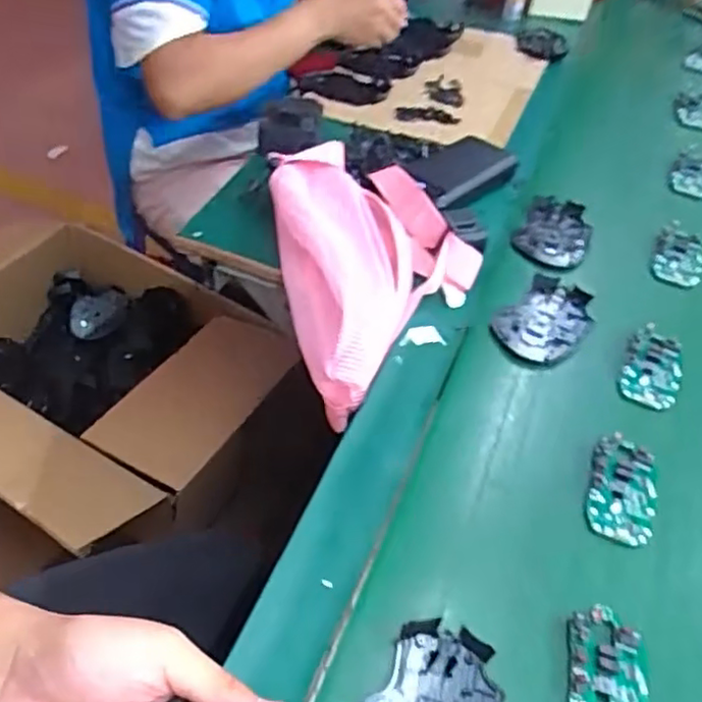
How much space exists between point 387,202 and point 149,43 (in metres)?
0.415

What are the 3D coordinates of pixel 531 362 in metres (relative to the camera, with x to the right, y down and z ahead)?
(0.154, 0.014, 0.620)

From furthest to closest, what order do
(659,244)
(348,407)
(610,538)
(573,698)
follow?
(659,244) → (348,407) → (610,538) → (573,698)

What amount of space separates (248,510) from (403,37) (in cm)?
76.1

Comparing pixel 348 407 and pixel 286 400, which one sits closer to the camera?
pixel 348 407

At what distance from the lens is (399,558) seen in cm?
43.6

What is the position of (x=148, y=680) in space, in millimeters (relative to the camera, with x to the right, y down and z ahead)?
(-86, 140, 255)

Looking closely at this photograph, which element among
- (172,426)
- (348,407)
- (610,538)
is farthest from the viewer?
(172,426)

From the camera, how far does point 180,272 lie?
45.52 inches

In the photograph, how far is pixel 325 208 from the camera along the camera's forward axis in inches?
26.70

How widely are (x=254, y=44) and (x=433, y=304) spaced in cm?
49.4

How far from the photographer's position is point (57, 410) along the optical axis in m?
0.978

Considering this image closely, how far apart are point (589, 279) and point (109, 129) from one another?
0.805m

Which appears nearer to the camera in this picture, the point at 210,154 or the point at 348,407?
the point at 348,407

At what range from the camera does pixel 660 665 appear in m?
0.425

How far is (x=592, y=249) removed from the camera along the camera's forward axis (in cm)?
76.3

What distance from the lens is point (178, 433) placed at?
98.6 cm

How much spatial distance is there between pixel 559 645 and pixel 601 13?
4.382ft

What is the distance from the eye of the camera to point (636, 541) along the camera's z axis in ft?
1.601

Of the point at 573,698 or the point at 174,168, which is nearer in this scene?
the point at 573,698

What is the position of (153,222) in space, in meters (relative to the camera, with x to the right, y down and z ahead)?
(-0.359, -0.226, 1.195)

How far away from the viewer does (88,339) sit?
1.186 meters

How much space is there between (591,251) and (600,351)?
156mm
